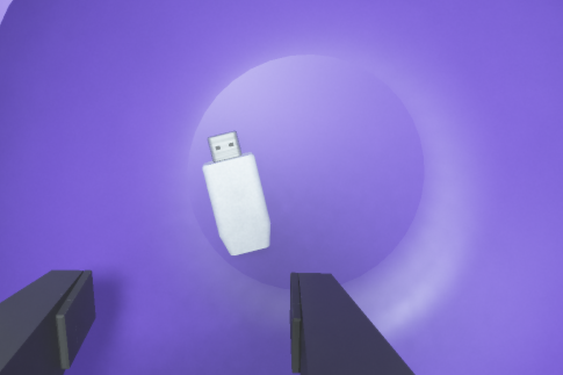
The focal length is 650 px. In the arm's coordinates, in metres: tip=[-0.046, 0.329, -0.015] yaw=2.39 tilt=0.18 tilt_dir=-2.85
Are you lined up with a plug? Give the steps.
Plug: at (236, 195)
Going straight down, the gripper lands at: (197, 243)
Error right in the picture ≈ 0.010 m
Error up in the picture ≈ 0.015 m
Picture right, in the arm's axes = (cos(yaw), sin(yaw)) = (cos(2.39), sin(2.39)) = (-0.731, 0.683)
Picture up, in the arm's axes = (-sin(yaw), cos(yaw)) = (-0.683, -0.731)
Move = error right · picture right + error up · picture up = 0.010 · (-0.731, 0.683) + 0.015 · (-0.683, -0.731) = (-0.018, -0.004) m
Target = tip + move = (-0.046, 0.329) + (-0.018, -0.004) = (-0.064, 0.325) m
Distance to move = √((-0.018)² + (-0.004)²) = 0.018 m
Lined up (within 0.02 m)? 0.018 < 0.02, so yes
